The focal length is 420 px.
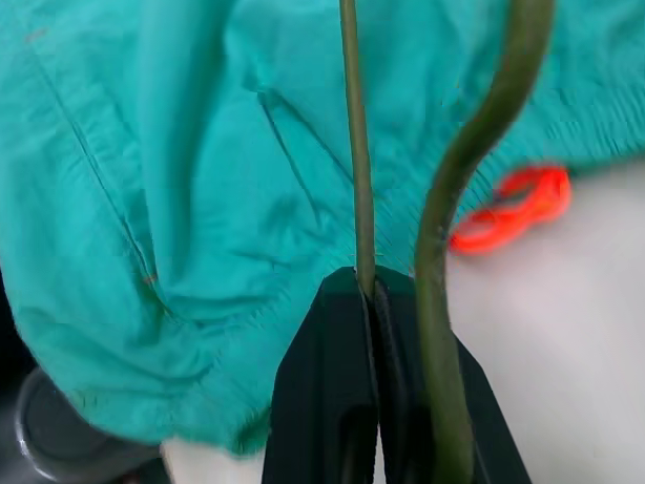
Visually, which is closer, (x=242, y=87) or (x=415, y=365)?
(x=415, y=365)

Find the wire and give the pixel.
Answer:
[356, 145]

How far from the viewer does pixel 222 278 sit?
0.13 meters

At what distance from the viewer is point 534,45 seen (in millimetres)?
51

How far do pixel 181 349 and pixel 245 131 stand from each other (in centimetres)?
7.2

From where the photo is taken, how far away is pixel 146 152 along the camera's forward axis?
0.14m

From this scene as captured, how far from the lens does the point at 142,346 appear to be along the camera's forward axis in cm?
12.4

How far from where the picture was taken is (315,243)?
12.9cm

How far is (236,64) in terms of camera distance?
14.3 centimetres

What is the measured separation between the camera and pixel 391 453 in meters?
0.07

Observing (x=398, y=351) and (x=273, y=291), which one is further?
(x=273, y=291)

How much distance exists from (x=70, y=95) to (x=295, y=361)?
0.467 feet

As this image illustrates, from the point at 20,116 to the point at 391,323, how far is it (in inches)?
6.12

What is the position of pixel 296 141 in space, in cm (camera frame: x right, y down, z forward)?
(-0.8, -3.3, 13.5)

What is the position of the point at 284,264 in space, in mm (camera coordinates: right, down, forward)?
(-12, 7, 128)

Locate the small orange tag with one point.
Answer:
(523,214)

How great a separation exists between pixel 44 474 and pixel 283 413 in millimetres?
260

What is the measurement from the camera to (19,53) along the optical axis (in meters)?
0.16

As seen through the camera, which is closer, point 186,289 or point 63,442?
point 186,289
